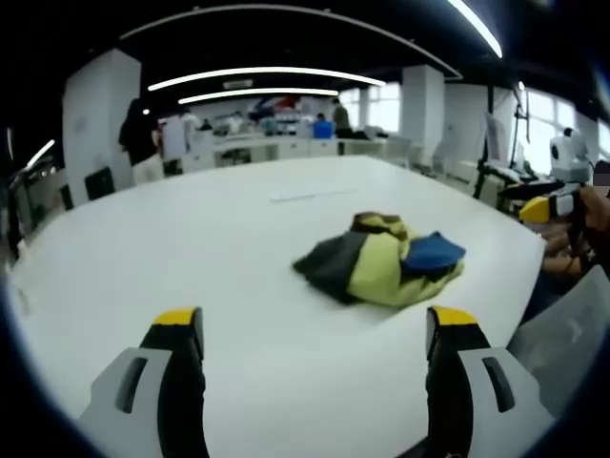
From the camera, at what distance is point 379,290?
0.735 feet

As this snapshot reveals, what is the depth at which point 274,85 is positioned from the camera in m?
5.334

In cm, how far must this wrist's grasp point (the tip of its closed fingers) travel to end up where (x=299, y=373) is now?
10.0

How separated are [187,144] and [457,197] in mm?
2484

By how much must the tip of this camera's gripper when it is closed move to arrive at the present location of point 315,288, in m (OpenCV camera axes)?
(0.007, 0.037, 0.142)

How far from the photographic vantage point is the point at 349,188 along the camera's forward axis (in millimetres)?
651

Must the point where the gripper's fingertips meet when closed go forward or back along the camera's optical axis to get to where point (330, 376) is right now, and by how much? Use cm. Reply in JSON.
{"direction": "forward", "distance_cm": 3.1}

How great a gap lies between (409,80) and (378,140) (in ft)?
8.102

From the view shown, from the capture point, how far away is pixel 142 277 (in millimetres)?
254

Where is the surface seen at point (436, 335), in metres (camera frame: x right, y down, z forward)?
(0.057, 0.051, 0.070)

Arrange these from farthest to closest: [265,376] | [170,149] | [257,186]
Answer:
[170,149] > [257,186] > [265,376]

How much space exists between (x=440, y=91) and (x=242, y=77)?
5.383 metres

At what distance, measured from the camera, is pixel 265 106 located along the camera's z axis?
5.468 meters

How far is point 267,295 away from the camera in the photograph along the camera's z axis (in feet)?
0.828

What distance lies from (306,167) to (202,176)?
518 mm

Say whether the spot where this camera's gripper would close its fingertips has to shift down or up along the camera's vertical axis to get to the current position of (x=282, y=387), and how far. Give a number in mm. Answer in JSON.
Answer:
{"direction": "down", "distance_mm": 102}

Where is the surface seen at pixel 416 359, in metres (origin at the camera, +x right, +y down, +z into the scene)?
(0.112, 0.144, 0.160)

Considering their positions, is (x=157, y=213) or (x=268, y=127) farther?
(x=268, y=127)

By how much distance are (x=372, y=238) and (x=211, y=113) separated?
6.914 m

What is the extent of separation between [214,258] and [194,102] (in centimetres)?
697.7

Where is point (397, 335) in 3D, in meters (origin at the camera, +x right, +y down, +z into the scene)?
(0.097, 0.126, 0.191)

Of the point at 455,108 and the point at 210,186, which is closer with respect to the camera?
the point at 210,186

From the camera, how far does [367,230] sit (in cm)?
32.0

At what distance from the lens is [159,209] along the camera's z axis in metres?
0.514

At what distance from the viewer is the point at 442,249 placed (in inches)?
12.22

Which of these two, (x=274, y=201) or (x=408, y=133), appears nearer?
(x=274, y=201)

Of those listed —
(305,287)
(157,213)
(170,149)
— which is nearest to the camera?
(305,287)
